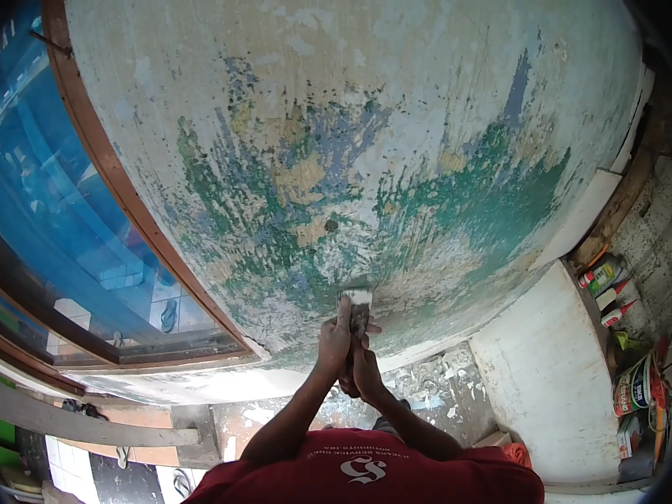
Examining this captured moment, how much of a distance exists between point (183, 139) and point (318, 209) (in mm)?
154

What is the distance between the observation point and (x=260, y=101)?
16.6 centimetres

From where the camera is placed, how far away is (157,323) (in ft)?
5.147

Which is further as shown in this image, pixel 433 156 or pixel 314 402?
pixel 314 402

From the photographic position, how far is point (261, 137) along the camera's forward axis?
0.627 feet

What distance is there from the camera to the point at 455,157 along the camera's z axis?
0.847 feet

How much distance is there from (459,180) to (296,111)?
0.214 m

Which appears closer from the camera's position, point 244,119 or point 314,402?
point 244,119

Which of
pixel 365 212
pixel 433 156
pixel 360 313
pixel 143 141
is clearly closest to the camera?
pixel 143 141

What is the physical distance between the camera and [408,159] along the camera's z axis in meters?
0.249

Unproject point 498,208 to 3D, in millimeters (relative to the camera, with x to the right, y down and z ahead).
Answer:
(266, -72, 358)

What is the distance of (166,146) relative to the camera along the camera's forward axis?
0.537ft

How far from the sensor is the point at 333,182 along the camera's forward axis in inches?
9.84

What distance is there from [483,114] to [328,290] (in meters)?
0.341

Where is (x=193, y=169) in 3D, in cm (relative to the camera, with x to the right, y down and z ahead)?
(-12.2, -7.3, 19.0)

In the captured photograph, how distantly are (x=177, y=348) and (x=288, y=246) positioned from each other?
0.552m

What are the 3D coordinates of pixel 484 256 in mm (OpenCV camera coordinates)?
(312, 6, 478)

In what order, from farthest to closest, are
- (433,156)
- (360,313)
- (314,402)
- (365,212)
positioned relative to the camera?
(360,313) → (314,402) → (365,212) → (433,156)

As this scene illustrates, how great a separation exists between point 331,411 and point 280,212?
4.430ft

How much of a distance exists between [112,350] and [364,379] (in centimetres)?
76.0

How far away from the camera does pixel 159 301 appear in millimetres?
1713

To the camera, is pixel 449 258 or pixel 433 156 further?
pixel 449 258

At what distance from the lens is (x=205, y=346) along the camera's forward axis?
604 millimetres
